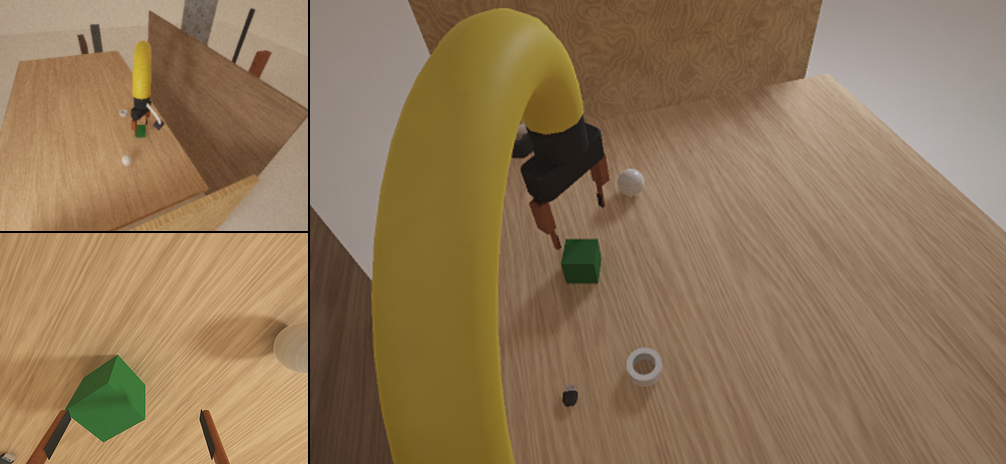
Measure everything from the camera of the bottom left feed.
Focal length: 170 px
offset from gripper axis to the ball at 293,347: right by 5.5 inches, then up by 1.4 inches
the block at 109,400 side relative to gripper (left/right): left
fingertip approach offset of the block at 109,400: 0.7 inches
the plug at 7,458 sideways correction: left by 7.6 inches
the plug at 7,458 vert. offset from the tool axis, wrist cam: down by 5.6 inches
